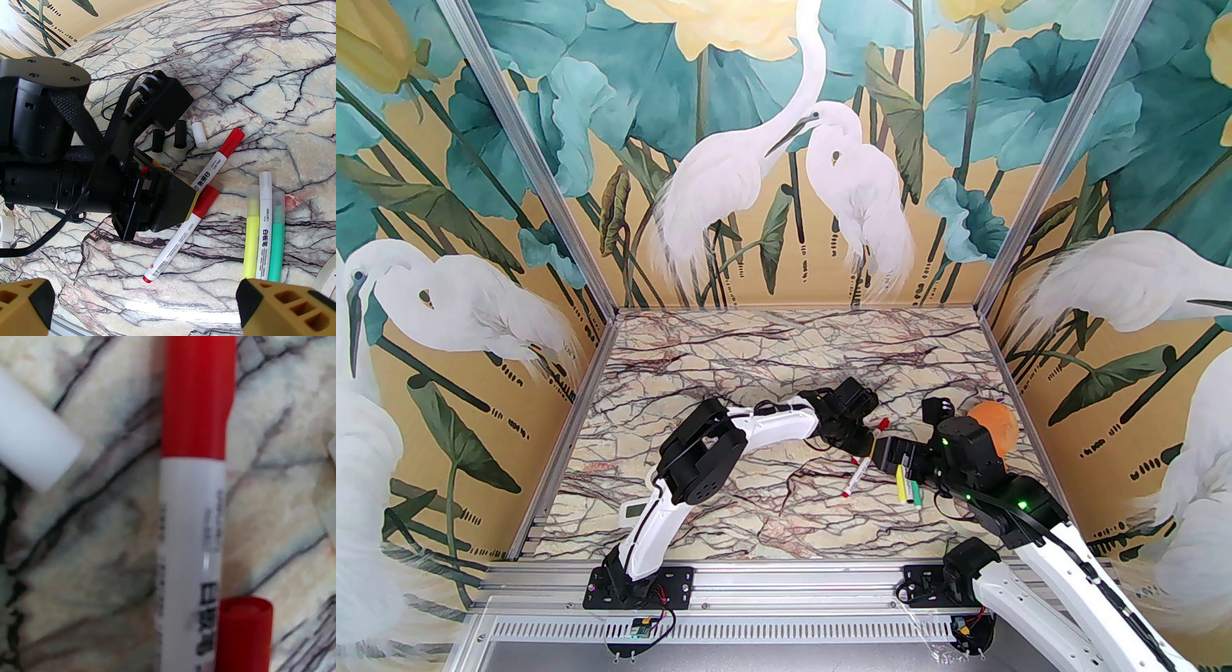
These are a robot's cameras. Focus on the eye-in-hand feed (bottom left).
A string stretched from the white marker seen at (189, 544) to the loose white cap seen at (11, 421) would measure 1.8 in.
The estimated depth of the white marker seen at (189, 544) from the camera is 3.2 in.
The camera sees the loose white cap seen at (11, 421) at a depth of 2.6 in.
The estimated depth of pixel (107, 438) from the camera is 3.5 in.
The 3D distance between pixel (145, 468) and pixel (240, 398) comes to 1.4 in.
